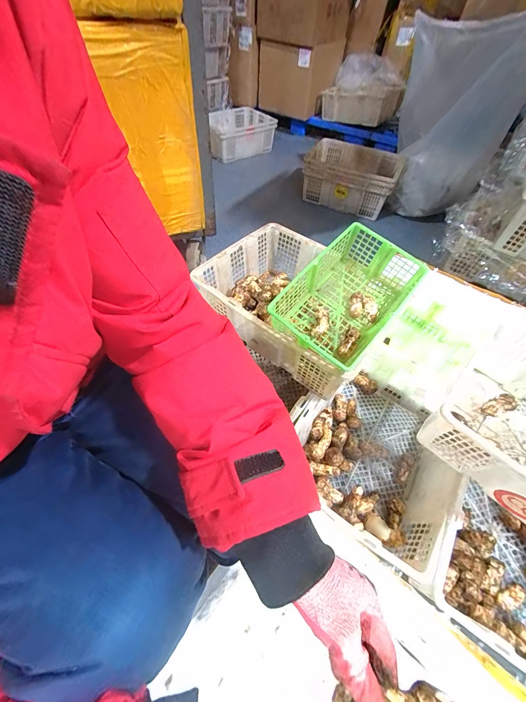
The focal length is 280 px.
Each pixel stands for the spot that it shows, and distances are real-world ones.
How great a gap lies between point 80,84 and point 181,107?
0.74 metres

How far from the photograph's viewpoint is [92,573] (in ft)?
0.74

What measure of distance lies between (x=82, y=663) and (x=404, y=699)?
0.24 meters

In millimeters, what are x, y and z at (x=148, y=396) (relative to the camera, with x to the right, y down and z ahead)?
(-111, 44, 274)

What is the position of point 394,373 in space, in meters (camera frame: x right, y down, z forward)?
(0.397, 0.067, 0.858)

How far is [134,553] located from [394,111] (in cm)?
283.0

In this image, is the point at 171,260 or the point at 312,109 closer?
the point at 171,260

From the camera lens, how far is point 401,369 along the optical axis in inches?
32.89

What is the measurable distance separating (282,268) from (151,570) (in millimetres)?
852

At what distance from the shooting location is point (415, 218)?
151.7 centimetres

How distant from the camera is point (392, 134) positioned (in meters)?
1.89

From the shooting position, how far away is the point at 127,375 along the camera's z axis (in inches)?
13.73

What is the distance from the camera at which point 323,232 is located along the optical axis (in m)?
1.58

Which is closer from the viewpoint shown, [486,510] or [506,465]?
[506,465]

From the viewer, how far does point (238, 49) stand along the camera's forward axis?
6.269 ft

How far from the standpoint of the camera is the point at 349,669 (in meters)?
0.21

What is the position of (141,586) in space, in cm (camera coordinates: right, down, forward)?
(-9.9, 19.1, 23.1)

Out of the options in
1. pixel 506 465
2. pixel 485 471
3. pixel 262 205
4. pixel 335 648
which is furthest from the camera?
pixel 262 205

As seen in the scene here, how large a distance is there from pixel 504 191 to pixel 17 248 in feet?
3.95

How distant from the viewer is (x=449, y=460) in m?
0.60

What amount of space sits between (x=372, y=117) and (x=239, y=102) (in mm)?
985

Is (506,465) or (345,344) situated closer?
(506,465)

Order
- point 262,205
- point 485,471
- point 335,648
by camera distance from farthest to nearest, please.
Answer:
point 262,205 → point 485,471 → point 335,648
